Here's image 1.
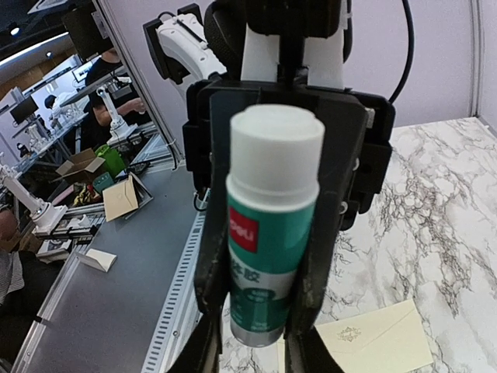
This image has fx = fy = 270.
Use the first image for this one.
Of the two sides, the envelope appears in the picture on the right.
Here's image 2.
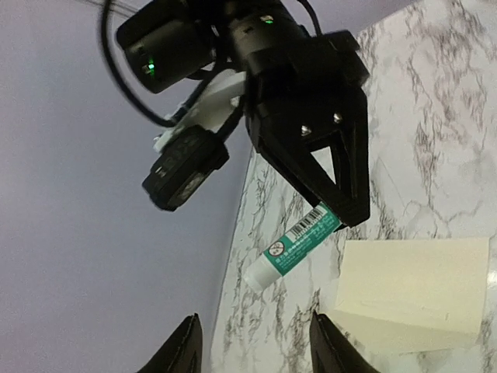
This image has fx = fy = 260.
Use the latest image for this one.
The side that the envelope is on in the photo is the right.
